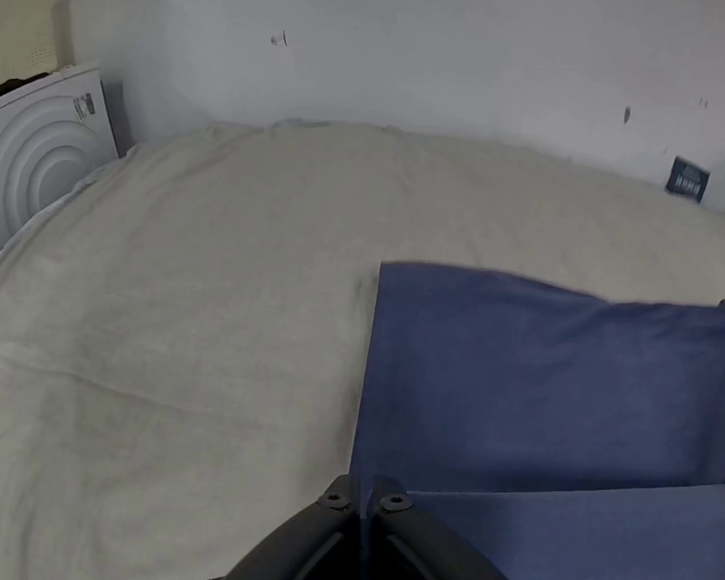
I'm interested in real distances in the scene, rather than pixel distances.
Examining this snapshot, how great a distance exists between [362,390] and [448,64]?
2.863ft

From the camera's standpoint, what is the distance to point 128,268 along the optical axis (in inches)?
12.43

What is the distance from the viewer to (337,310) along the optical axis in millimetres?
263

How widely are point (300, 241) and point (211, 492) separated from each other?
25.1cm

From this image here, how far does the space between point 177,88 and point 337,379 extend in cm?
114.8

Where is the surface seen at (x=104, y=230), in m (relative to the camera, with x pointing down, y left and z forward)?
(-0.100, 0.379, 0.396)

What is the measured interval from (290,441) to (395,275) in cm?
15.9

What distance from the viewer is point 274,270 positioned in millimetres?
304

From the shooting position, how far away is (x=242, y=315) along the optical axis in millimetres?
259

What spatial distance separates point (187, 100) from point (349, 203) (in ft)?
2.967

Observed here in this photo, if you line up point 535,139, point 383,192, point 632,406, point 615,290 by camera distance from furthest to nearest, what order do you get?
point 535,139 > point 383,192 > point 615,290 > point 632,406

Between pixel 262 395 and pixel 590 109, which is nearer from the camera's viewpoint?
pixel 262 395

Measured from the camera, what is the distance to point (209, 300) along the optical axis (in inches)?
10.78

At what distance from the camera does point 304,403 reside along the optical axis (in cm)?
19.9

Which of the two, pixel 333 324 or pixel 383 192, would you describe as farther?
pixel 383 192

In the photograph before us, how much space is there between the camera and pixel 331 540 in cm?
6.5

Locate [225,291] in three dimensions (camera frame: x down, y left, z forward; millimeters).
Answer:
(-1, 122, 282)

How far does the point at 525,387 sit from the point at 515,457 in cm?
5.4

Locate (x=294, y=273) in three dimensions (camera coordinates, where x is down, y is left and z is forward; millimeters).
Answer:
(-15, 62, 298)

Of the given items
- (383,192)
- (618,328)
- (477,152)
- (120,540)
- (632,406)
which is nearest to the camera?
(120,540)

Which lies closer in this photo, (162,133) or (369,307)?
(369,307)

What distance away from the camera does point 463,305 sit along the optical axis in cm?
26.0

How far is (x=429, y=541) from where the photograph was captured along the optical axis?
6.2 cm
